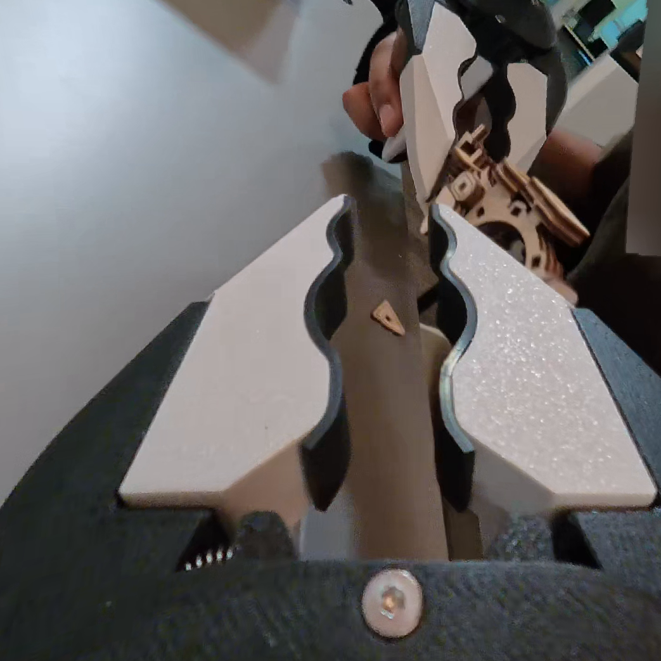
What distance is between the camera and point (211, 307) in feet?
0.322

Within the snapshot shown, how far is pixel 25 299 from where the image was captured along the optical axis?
0.489 feet

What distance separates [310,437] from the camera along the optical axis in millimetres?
74

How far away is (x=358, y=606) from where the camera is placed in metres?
0.055

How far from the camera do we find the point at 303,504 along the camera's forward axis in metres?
0.077

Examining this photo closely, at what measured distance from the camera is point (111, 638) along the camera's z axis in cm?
5.6

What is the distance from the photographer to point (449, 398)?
78 millimetres

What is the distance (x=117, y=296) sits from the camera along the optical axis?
166 mm

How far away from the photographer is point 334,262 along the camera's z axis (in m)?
0.106
